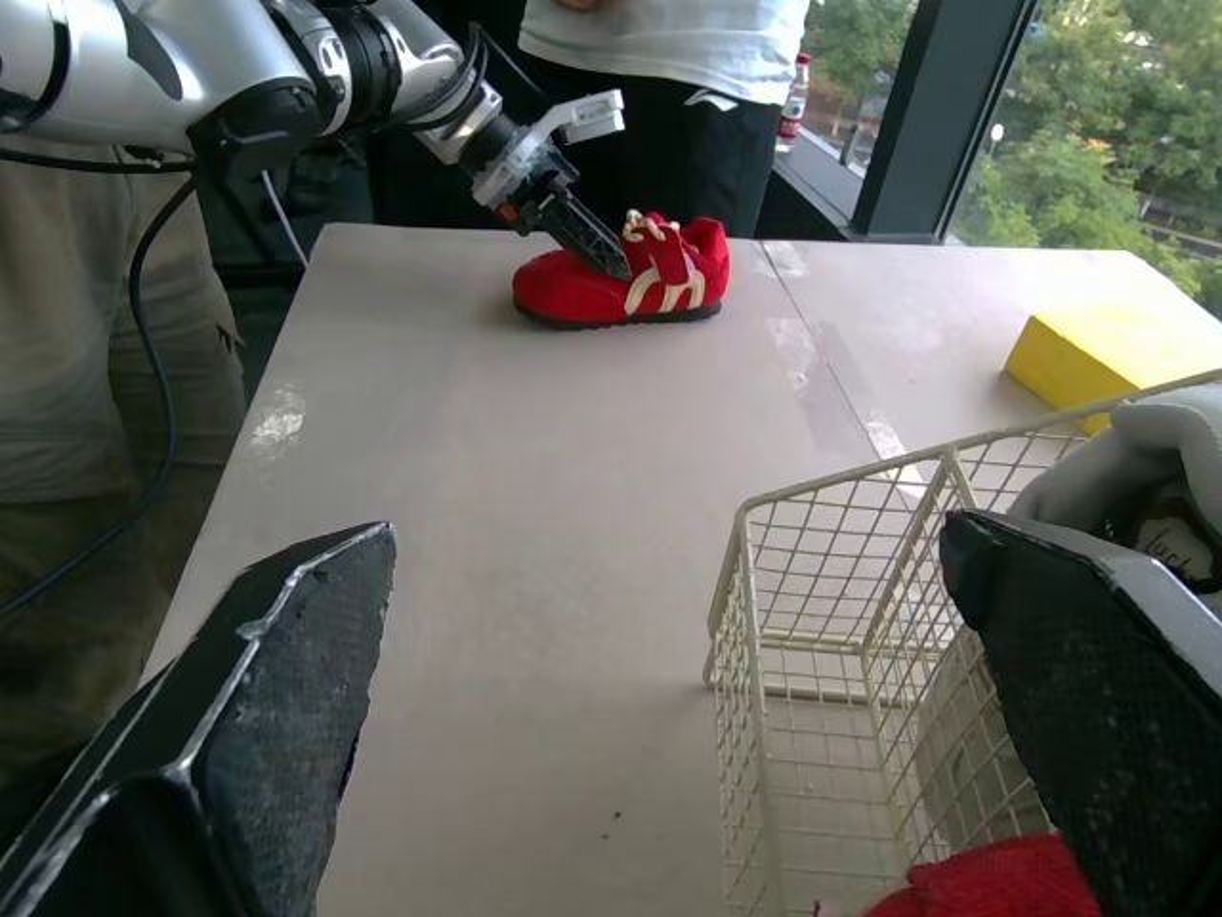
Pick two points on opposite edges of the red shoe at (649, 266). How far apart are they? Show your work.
Real size ≈ 15.3 cm
Edge pixels: (516, 276), (728, 261)
Size in the image = √((728 − 516)² + (276 − 261)²) = 213 px
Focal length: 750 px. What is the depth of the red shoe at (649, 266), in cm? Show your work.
Depth = focal length × real size ÷ size in the image = 750 × 15.3 ÷ 213 = 53.9 cm
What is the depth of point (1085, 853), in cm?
7.3
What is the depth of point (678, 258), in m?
0.520
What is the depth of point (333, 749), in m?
0.079
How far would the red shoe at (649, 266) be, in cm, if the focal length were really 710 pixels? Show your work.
Depth = focal length × real size ÷ size in the image = 710 × 15.3 ÷ 213 = 51.0 cm
